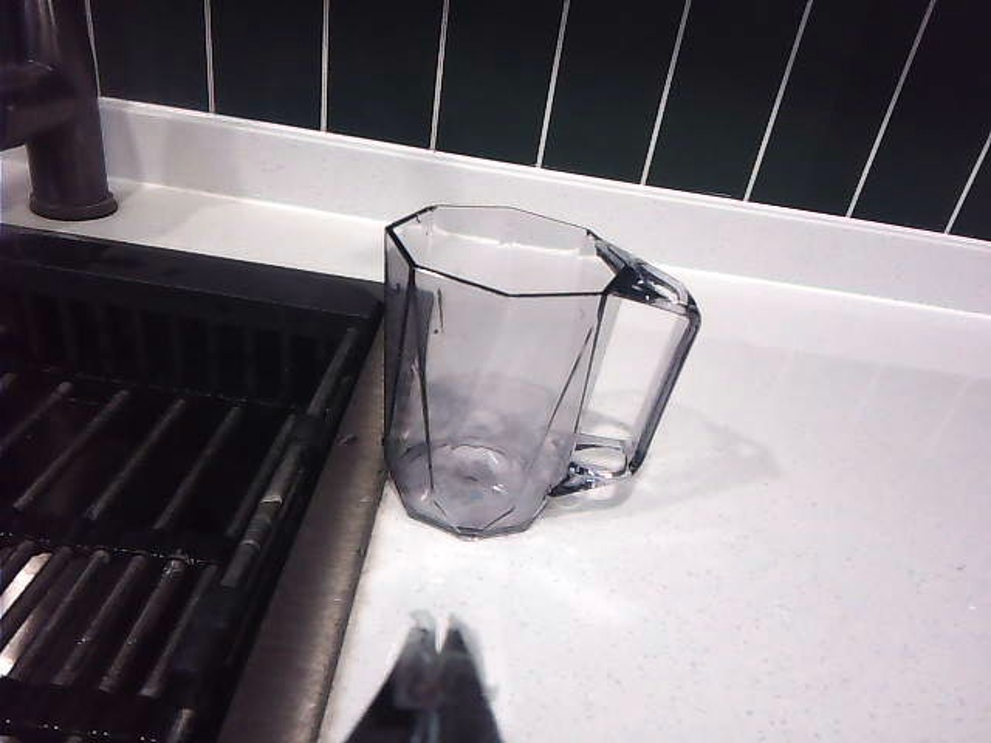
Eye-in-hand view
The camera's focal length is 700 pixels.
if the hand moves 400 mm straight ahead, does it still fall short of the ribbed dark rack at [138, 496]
no
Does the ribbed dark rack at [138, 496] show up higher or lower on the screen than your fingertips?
higher
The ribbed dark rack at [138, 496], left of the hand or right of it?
left
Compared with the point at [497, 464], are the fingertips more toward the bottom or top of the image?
bottom
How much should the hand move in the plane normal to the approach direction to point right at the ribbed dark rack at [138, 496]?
left by 170 mm; down by 147 mm
